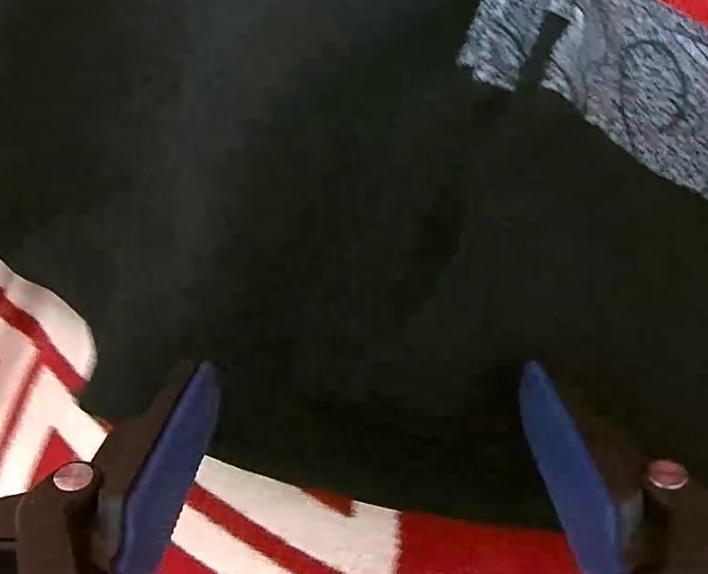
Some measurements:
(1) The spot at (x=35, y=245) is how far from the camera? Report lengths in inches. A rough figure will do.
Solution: approximately 8 in
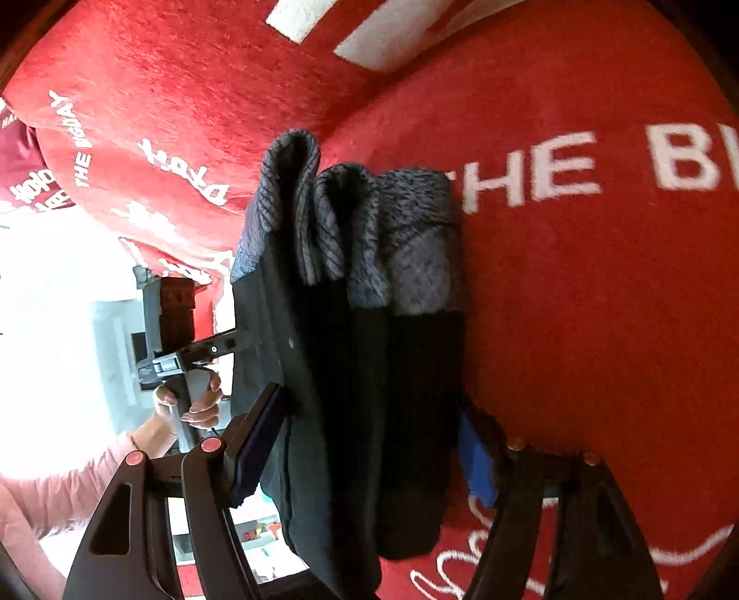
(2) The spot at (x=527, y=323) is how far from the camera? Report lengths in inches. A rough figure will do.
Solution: approximately 4 in
